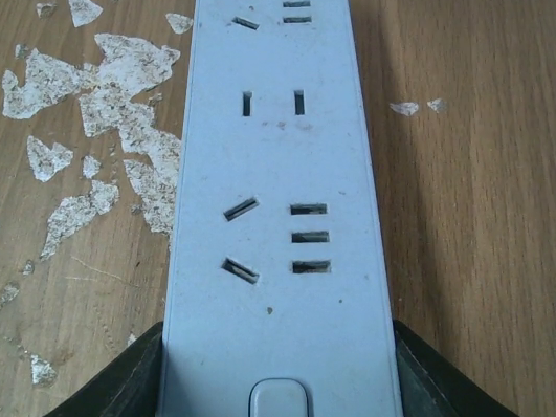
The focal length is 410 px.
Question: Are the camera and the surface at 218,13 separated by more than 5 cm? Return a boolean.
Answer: true

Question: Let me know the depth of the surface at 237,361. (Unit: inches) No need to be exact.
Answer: Estimated at 3 in.

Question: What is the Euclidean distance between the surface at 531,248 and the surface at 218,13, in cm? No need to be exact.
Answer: Roughly 11 cm.

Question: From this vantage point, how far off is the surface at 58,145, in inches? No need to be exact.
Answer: Roughly 5 in.

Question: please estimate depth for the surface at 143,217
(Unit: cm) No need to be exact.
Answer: I'd estimate 13 cm.

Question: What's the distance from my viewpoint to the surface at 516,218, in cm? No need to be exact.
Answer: Looks like 12 cm.

